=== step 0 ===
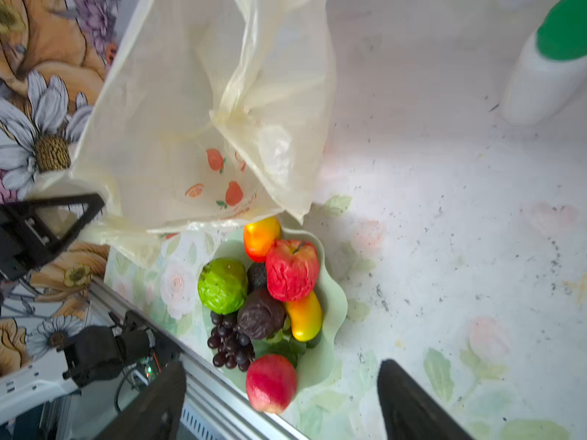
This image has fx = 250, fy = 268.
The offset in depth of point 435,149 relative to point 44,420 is -40.4 centimetres.
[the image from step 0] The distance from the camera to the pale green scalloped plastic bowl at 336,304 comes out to 29.8 centimetres.
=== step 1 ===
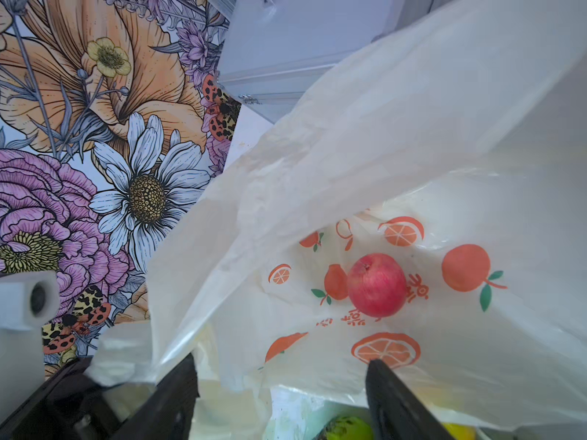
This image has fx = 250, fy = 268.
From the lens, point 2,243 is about 40.4 centimetres away.
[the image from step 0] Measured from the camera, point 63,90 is 56.2 centimetres away.
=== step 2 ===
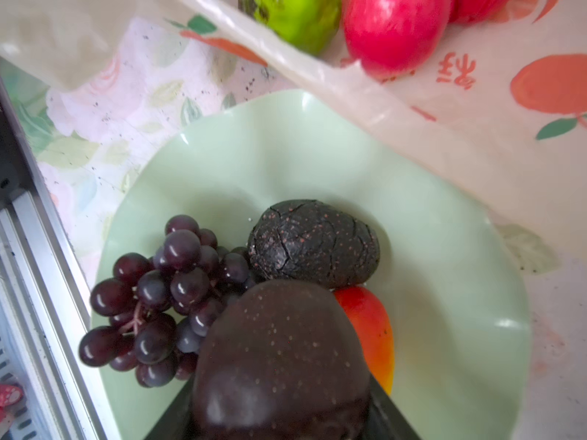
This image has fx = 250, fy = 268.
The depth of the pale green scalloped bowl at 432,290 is 14.6 centimetres.
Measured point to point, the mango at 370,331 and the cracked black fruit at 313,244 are 5.4 centimetres apart.
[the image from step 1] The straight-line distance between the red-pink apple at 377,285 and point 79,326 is 63.1 centimetres.
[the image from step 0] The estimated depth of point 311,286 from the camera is 29.6 centimetres.
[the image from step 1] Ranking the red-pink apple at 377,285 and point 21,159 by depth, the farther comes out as point 21,159.
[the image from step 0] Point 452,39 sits 32.5 centimetres from the camera.
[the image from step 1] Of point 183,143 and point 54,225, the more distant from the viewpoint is point 183,143.
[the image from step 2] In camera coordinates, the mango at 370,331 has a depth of 13.4 centimetres.
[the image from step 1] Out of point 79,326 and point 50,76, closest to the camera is point 50,76.
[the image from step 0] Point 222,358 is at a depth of 32.8 centimetres.
